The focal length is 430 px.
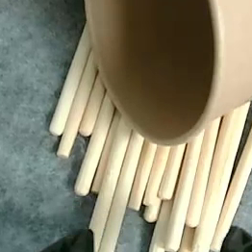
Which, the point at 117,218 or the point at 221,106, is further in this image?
the point at 117,218

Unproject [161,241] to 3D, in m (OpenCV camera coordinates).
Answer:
(0.013, 0.043, 0.160)

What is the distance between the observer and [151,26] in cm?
18.2

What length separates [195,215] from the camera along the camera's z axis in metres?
0.162

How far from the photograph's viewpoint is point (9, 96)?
174 mm

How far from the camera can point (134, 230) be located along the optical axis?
16.5 cm

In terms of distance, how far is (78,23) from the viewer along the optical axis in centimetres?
19.5

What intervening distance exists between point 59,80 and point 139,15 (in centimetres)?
4.1

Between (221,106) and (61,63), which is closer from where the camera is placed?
(221,106)

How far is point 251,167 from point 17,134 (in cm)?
9.8

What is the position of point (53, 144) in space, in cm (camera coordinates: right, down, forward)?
(-2.9, 0.7, 17.1)

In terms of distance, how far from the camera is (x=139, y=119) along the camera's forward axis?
16.3 centimetres

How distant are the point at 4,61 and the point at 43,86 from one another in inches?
0.75

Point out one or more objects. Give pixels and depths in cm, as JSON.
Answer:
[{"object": "tipped cup", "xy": [188, 24], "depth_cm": 18.9}, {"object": "chopsticks", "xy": [125, 165], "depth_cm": 16.6}]

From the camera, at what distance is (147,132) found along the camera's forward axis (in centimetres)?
15.8

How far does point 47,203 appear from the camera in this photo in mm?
161

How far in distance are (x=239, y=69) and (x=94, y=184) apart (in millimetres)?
71
